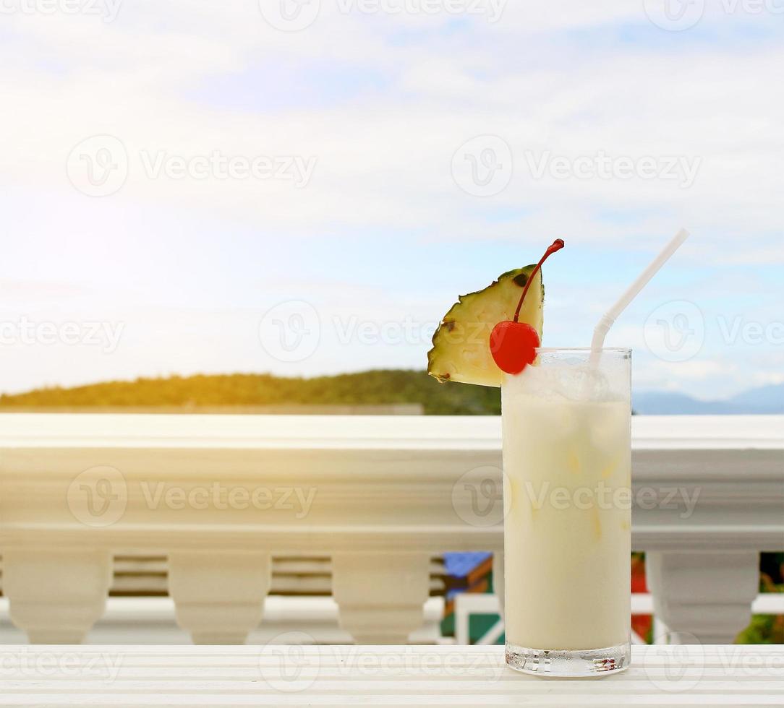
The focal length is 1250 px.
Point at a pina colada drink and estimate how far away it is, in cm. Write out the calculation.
Pixel: (556, 469)
Edge pixels: (528, 266), (584, 672)
Span in pixels = √((584 − 528)² + (672 − 266)²) = 410 px
Actual span ≈ 19.8 cm
Depth = focal length × actual span ÷ span in pixels = 1250 × 19.8 ÷ 410 = 60.4 cm
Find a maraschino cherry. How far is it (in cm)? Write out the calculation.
Pixel: (518, 334)
Edge pixels: (504, 370), (559, 238)
Span in pixels = √((559 − 504)² + (370 − 238)²) = 143 px
Actual span ≈ 6.8 cm
Depth = focal length × actual span ÷ span in pixels = 1250 × 6.8 ÷ 143 = 59.4 cm
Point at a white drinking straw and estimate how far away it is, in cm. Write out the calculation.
Pixel: (634, 291)
Edge pixels: (590, 346), (684, 229)
Span in pixels = √((684 − 590)² + (346 − 229)²) = 150 px
Actual span ≈ 7.1 cm
Depth = focal length × actual span ÷ span in pixels = 1250 × 7.1 ÷ 150 = 59.2 cm
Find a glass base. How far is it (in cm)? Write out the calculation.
Pixel: (569, 661)
Edge pixels: (506, 661), (631, 661)
Span in pixels = 631 − 506 = 125 px
Actual span ≈ 5.9 cm
Depth = focal length × actual span ÷ span in pixels = 1250 × 5.9 ÷ 125 = 59.0 cm
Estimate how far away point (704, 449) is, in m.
0.76
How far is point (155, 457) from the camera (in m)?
0.77
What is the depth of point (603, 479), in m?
0.60
